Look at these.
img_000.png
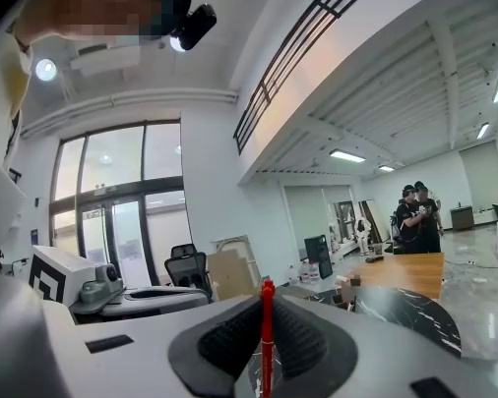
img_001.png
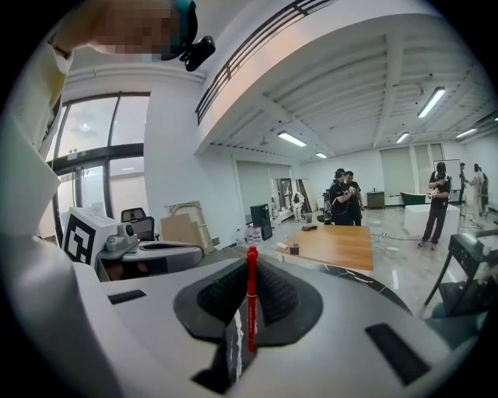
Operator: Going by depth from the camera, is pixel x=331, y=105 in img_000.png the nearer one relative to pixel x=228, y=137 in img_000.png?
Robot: Yep
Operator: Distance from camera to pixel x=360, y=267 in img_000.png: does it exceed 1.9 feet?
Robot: Yep
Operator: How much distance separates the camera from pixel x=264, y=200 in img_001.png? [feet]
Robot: The estimated depth of pixel x=264, y=200 in img_001.png from the camera is 14.1 feet.
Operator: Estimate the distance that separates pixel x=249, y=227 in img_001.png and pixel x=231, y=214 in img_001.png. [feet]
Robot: Between pixel x=249, y=227 in img_001.png and pixel x=231, y=214 in img_001.png, the distance is 2.1 feet.
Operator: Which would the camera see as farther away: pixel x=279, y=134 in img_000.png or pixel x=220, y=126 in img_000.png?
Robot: Ranking pixel x=279, y=134 in img_000.png and pixel x=220, y=126 in img_000.png by depth, the farther comes out as pixel x=220, y=126 in img_000.png.
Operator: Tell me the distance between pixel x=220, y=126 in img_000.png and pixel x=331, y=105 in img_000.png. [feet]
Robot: The estimated distance from pixel x=331, y=105 in img_000.png to pixel x=220, y=126 in img_000.png is 9.0 feet.
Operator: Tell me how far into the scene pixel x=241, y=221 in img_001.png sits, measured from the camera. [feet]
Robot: From the lens, pixel x=241, y=221 in img_001.png is about 11.3 feet away.
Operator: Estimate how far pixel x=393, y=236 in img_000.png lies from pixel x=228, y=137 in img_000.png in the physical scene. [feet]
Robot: In the real scene, pixel x=228, y=137 in img_000.png and pixel x=393, y=236 in img_000.png are separated by 13.2 feet, point to point.
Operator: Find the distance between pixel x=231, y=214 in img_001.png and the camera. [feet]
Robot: Looking through the camera, pixel x=231, y=214 in img_001.png is about 10.7 feet away.
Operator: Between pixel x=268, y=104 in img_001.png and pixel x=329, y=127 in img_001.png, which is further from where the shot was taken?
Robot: Seen from the camera, of pixel x=329, y=127 in img_001.png and pixel x=268, y=104 in img_001.png the further one is pixel x=329, y=127 in img_001.png.
